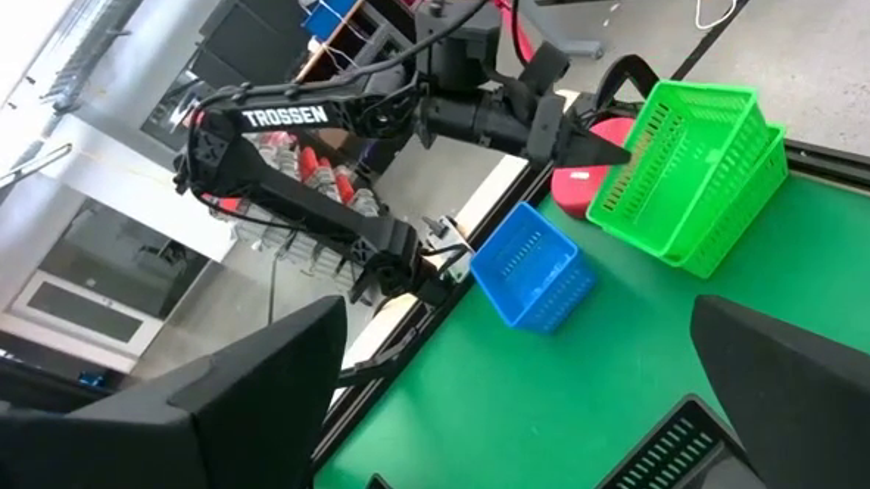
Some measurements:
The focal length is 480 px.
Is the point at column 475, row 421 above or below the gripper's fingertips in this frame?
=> below
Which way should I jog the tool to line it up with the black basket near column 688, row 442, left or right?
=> right
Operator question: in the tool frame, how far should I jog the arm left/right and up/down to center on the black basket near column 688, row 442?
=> 0.149 metres right; 0.214 metres down
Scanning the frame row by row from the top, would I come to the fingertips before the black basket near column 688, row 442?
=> yes
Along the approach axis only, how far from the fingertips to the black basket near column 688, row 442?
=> 0.180 metres
